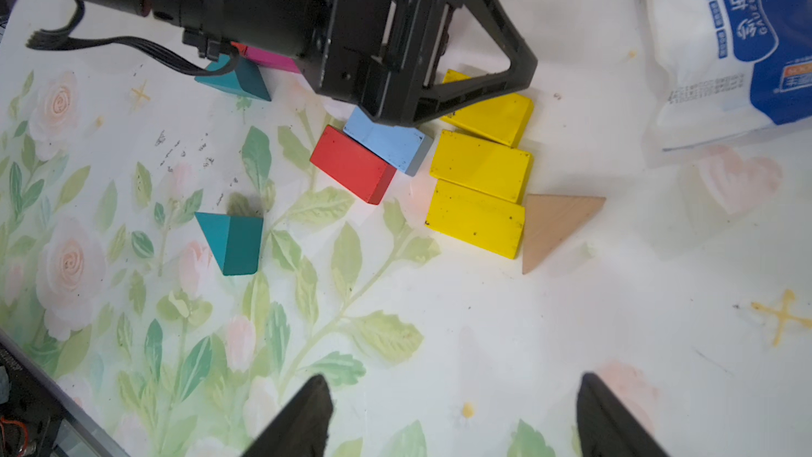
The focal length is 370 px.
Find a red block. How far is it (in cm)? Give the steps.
Position in the image: (342, 156)
Endpoints: (340, 183), (364, 147)
Apparent span = sqrt((364 - 340)**2 + (183 - 147)**2) = 43 px
Actual span ~ 3.0 cm
Depth = focal length * actual span / apparent span = 370 * 3.0 / 43 = 25.8 cm
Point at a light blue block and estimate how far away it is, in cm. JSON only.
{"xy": [401, 145], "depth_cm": 25.1}
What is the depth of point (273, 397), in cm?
27.4
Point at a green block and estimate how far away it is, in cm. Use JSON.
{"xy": [233, 234], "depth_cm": 27.4}
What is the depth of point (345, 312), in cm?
26.3
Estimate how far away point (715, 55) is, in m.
0.182
